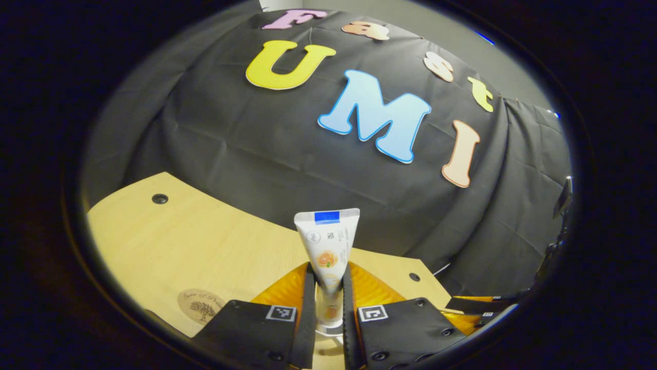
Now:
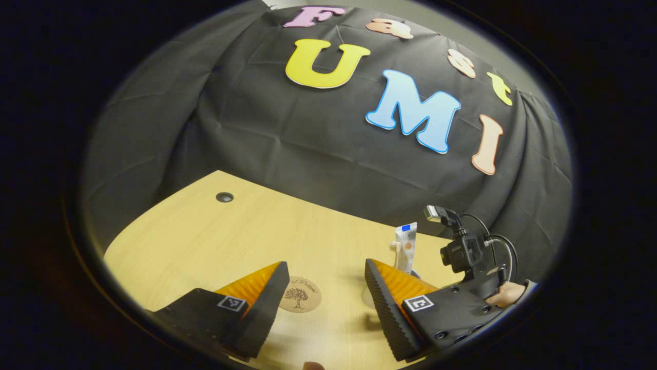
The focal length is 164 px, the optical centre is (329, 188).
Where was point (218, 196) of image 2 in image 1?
[155, 197]
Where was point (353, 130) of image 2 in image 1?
[303, 134]
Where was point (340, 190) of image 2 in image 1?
[284, 202]
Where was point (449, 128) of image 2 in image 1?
[416, 134]
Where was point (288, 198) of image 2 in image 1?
[223, 206]
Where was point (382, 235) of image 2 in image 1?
hidden
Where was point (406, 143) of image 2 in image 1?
[364, 151]
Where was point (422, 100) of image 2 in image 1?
[385, 103]
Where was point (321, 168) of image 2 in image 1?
[264, 176]
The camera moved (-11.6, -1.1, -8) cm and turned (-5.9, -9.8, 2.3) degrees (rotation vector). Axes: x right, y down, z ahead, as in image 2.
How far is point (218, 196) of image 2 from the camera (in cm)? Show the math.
In image 1: (155, 197)
Lens distortion: too large to triangulate
Depth ≈ 45.4 cm
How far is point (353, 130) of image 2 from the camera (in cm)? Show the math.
In image 1: (303, 134)
Lens distortion: too large to triangulate
Depth ≈ 66.8 cm
